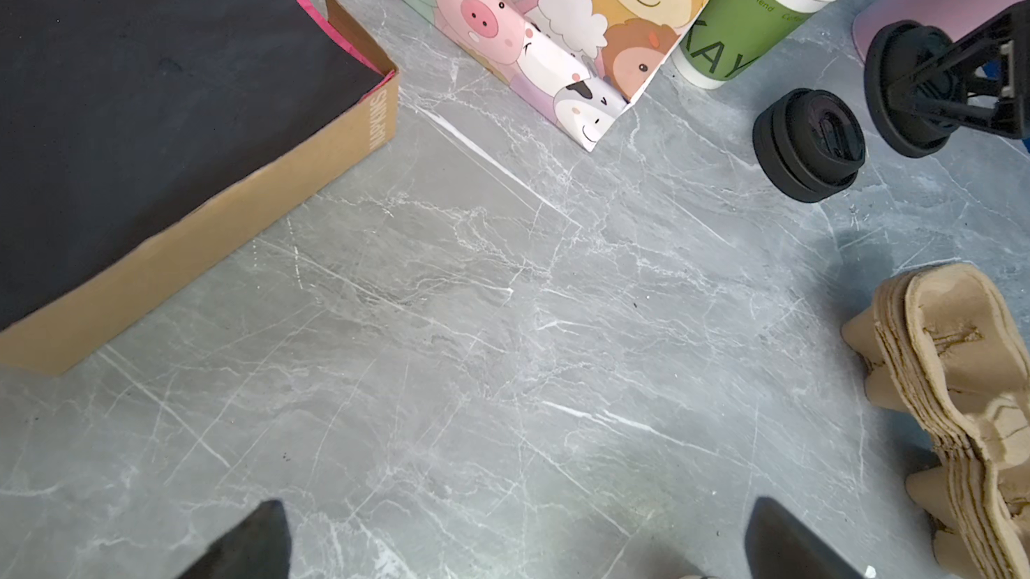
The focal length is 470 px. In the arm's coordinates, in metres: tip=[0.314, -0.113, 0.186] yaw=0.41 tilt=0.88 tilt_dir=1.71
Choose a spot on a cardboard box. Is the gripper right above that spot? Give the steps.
Cardboard box: at (194, 243)
Spot straight below the gripper: (422, 481)
Error right in the picture ≈ -0.115 m
Error up in the picture ≈ 0.098 m
Picture right, in the arm's axes = (cos(yaw), sin(yaw)) = (cos(0.41), sin(0.41)) = (0.917, 0.399)
Picture up, in the arm's axes = (-sin(yaw), cos(yaw)) = (-0.399, 0.917)
Move = error right · picture right + error up · picture up = -0.115 · (0.917, 0.399) + 0.098 · (-0.399, 0.917) = (-0.145, 0.044) m
Target = tip + move = (0.314, -0.113) + (-0.145, 0.044) = (0.169, -0.069) m
Distance to move = √((-0.145)² + 0.044²) = 0.152 m
Lined up (within 0.02 m)? 0.152 ≥ 0.02, so no
